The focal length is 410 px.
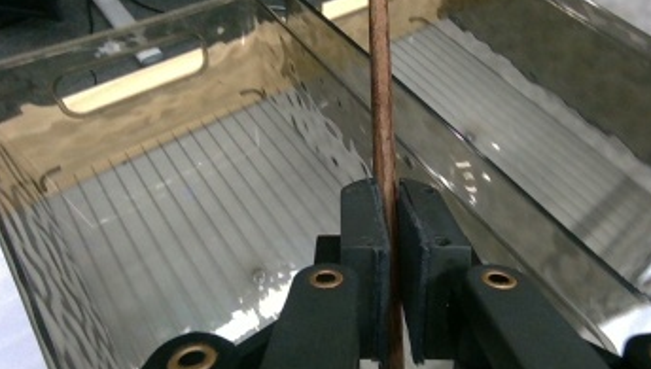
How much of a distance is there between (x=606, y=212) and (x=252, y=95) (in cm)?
25.8

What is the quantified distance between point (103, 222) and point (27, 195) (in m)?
0.039

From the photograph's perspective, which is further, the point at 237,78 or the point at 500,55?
the point at 500,55

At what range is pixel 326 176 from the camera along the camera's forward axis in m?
0.265

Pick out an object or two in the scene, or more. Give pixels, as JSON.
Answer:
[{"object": "thin brown chopstick", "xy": [383, 103]}]

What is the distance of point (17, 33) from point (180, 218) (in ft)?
4.698

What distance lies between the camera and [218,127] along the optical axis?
0.924 ft

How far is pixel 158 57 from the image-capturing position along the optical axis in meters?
0.263

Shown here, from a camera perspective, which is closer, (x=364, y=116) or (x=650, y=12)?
(x=364, y=116)

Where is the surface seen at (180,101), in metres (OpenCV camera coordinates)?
(-0.093, -0.054, 0.272)

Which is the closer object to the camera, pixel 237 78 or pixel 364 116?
pixel 364 116

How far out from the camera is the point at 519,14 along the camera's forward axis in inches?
11.68

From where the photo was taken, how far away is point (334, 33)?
0.763 feet

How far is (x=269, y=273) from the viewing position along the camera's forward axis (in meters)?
0.227

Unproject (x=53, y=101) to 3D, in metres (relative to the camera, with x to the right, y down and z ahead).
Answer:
(-0.143, -0.044, 0.224)

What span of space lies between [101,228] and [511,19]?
314 millimetres

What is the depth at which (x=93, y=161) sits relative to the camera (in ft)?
0.847

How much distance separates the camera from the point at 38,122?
0.744 ft
